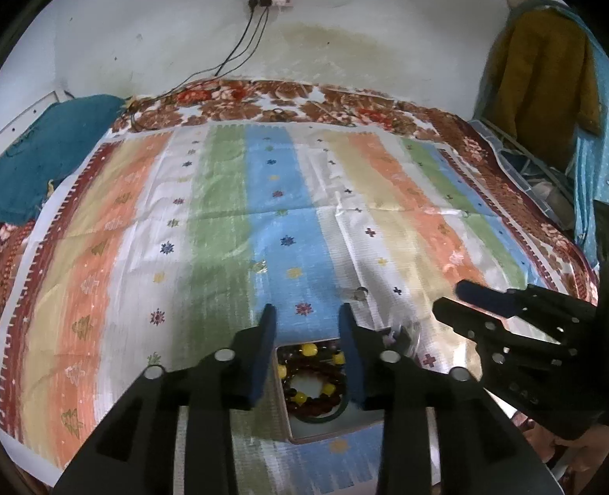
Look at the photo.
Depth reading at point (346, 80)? Around 32.5 in.
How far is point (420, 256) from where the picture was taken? Its depth is about 15.3 in.
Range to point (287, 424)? I'd estimate 5.9 in.
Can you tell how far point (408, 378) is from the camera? It's about 2.6 in away.
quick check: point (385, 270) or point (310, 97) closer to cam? Point (385, 270).
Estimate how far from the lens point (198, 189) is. Roughly 16.4 in from the viewpoint.
